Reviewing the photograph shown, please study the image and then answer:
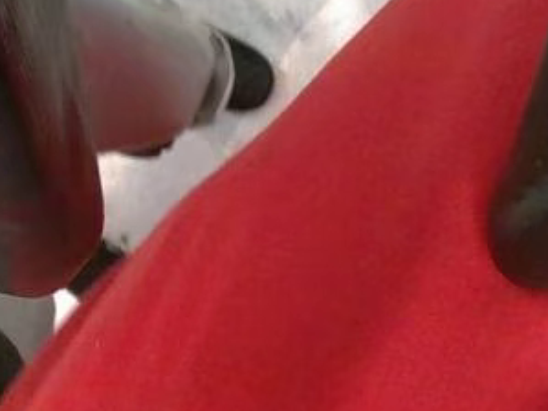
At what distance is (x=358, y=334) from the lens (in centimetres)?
9.6

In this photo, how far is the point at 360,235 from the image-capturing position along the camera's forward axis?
10.1 centimetres

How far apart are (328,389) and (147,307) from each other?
3.0 cm

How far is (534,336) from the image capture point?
0.10 m

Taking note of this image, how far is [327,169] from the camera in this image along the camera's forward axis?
0.345 ft

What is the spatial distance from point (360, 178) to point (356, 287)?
16 millimetres

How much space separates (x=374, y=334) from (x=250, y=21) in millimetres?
618

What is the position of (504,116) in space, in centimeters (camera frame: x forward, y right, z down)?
(10.2, 3.2, -1.2)

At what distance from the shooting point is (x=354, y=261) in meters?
0.10

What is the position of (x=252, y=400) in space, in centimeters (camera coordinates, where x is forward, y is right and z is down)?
(9.8, -0.3, 2.7)

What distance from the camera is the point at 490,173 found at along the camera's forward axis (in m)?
0.10

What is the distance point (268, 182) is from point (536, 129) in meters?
0.04

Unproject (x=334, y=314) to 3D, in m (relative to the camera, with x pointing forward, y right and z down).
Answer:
(0.097, 0.008, 0.015)

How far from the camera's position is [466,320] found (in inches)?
3.82

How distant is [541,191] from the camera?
8.3cm

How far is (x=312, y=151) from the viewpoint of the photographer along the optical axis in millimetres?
107
